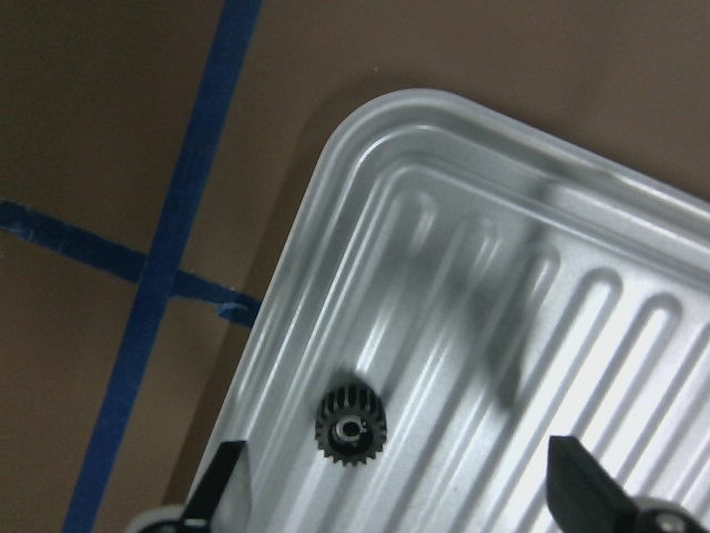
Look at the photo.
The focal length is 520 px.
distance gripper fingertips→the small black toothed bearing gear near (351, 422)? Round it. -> Something like 2 centimetres.
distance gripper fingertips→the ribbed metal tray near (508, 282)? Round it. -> Something like 6 centimetres.
